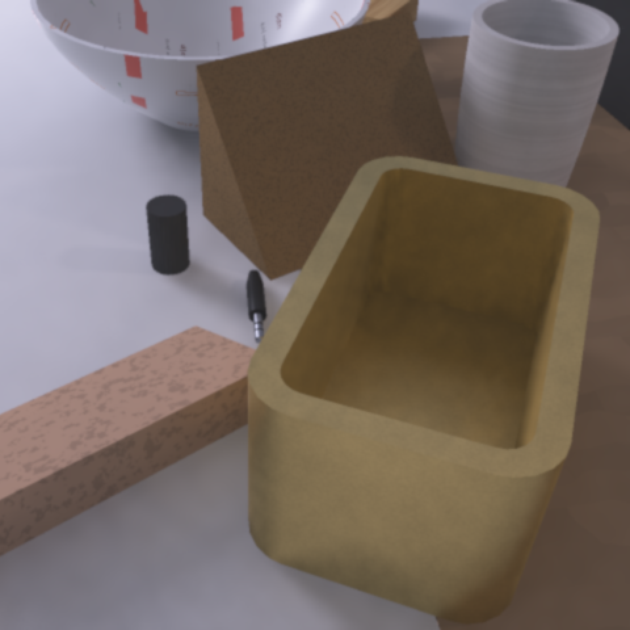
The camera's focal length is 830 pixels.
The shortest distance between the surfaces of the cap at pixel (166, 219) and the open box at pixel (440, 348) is 68mm.
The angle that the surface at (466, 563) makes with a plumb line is 0 deg.
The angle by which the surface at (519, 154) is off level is 87 deg.
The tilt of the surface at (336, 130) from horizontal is 52 deg.
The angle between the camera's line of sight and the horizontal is 40 deg.
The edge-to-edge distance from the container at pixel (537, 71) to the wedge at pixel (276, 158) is 6mm.
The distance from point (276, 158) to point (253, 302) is 64mm.
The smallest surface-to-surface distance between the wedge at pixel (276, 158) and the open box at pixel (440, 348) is 28mm.
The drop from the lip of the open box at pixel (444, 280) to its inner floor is 54mm.
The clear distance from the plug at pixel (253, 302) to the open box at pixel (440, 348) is 22mm.
